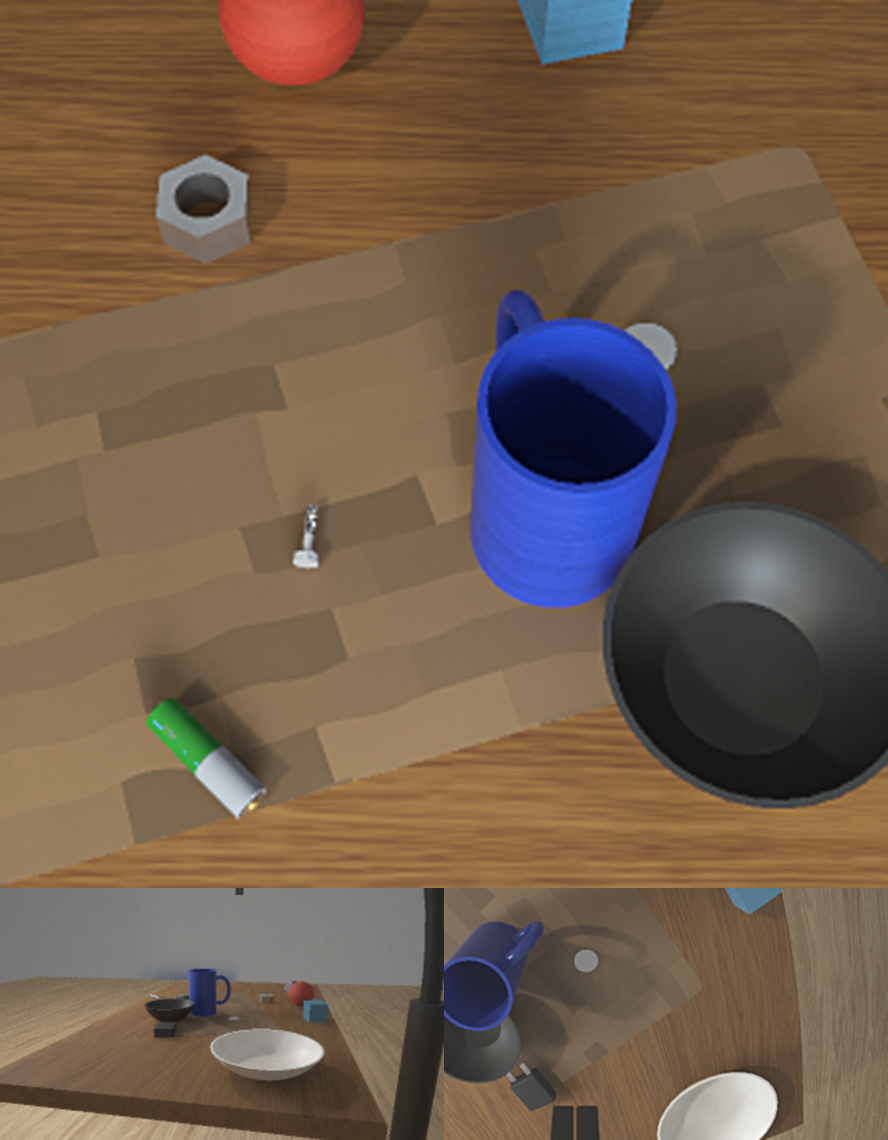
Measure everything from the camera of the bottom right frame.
1. From the camera's point of view, which is nearer: the mug near [476, 982] or the plug near [531, 1087]?
the mug
2. What is the distance between the camera and the bowl near [469, 1047] in centimeters? Roughly is fine.
42 cm
3. How far is the coin near [586, 960] from me, looking through this camera in centimeters? Roughly is fine.
40 cm
4. Which is further off, the spot at pixel [558, 1041] or the spot at pixel [731, 1065]?
the spot at pixel [731, 1065]
